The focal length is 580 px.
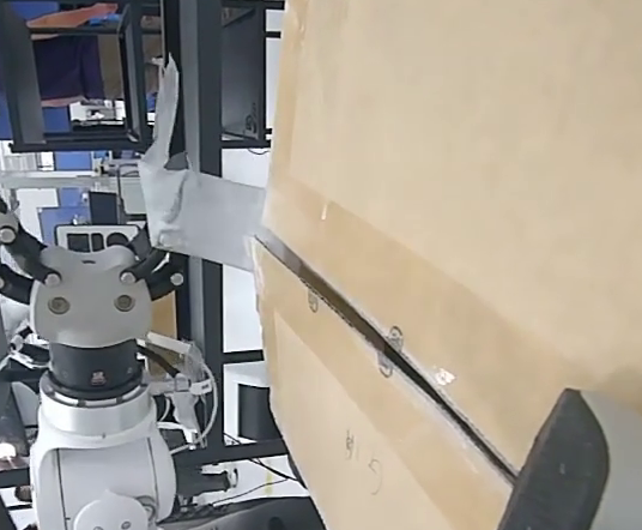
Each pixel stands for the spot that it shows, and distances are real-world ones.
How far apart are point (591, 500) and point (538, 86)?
0.083 meters

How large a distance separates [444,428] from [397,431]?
0.030m

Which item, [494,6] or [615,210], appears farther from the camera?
[494,6]

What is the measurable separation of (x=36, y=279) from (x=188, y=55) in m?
0.460

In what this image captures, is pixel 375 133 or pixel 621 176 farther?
pixel 375 133

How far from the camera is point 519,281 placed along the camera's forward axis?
0.422 ft

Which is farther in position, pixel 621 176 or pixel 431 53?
pixel 431 53

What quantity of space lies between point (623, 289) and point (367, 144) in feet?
0.373

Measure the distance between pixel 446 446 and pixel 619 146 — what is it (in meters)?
0.087

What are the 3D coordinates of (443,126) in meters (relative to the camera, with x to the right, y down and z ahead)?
(0.031, -0.035, 0.159)

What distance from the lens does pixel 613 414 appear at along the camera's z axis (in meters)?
0.089

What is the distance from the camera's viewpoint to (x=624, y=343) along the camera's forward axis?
101mm

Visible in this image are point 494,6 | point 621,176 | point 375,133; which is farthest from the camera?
point 375,133

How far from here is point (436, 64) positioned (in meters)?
0.162

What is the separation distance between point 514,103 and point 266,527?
876mm

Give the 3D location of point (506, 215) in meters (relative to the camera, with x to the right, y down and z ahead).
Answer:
(0.041, -0.010, 0.134)

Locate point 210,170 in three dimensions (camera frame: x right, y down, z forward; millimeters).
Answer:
(-130, -103, 678)

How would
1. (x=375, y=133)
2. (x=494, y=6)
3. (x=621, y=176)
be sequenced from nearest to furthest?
(x=621, y=176), (x=494, y=6), (x=375, y=133)

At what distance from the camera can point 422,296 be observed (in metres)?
0.166

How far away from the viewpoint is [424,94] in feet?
0.549

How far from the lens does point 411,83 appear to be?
0.573 ft

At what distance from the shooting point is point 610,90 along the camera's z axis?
4.23 inches

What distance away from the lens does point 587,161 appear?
0.367 ft
